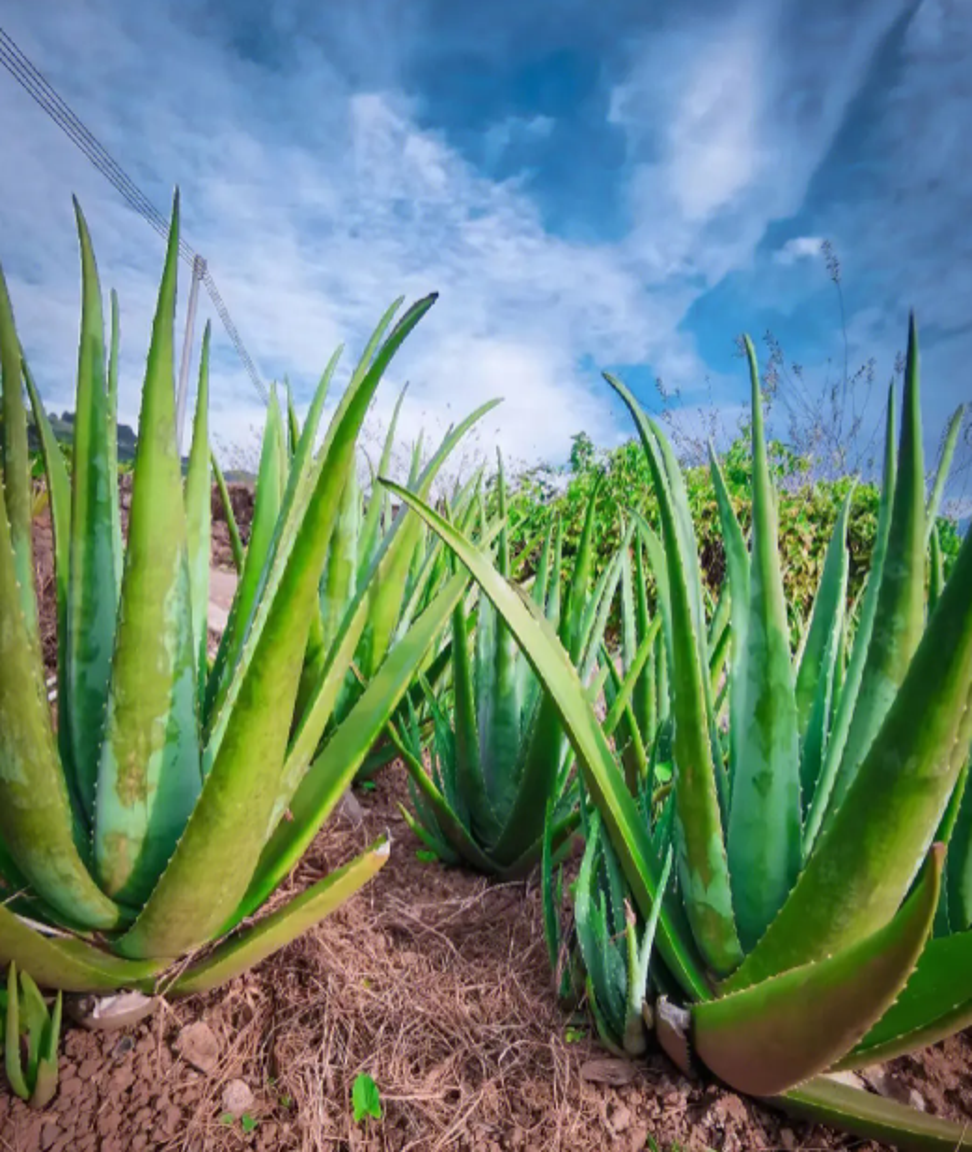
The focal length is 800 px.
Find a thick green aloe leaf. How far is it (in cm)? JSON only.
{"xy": [153, 646], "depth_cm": 57.8}
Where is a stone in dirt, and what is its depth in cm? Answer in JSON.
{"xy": [109, 1009], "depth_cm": 61.8}
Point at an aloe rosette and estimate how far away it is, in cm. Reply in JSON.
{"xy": [504, 717], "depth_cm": 94.2}
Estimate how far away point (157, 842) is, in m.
0.606
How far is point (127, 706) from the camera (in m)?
0.577
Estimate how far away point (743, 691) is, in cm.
62.9
